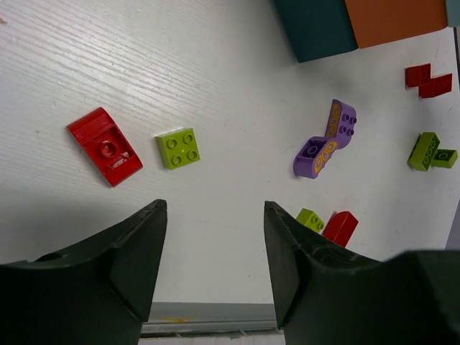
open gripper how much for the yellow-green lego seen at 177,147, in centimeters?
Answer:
around 3.5 centimeters
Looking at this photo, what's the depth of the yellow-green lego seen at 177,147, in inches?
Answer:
around 10.3 inches
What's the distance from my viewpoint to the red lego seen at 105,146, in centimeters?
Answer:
around 23.1 centimeters
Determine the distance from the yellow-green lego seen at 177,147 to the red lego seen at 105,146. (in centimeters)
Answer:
around 6.2 centimeters
